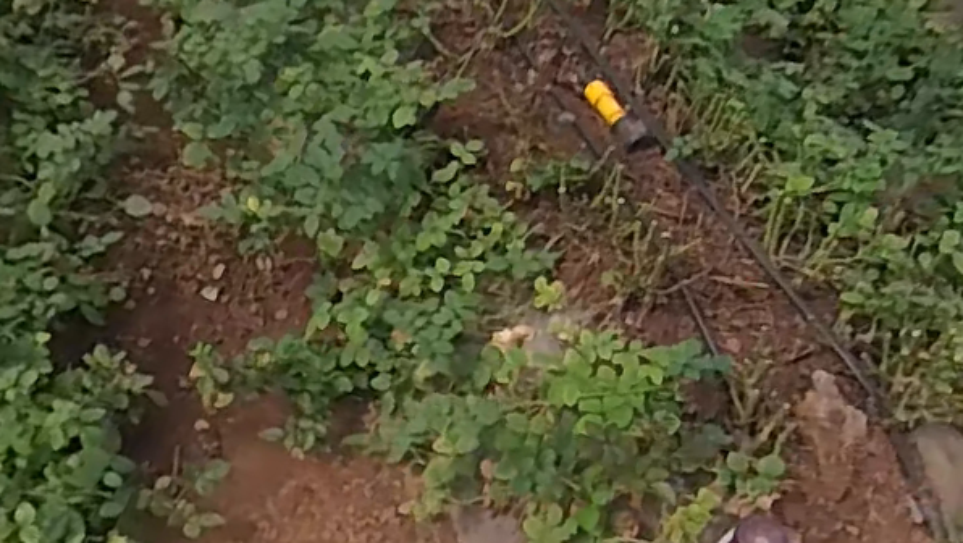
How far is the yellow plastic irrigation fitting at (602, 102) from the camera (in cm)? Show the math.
Edge pixels: (589, 81), (617, 122)
Physical span ≈ 10.1 cm
Apparent span = √((617 − 589)² + (122 − 81)²) = 50 px
Focal length ≈ 900 px
Depth = focal length × physical span / apparent span = 900 × 10.1 / 50 = 181.8 cm
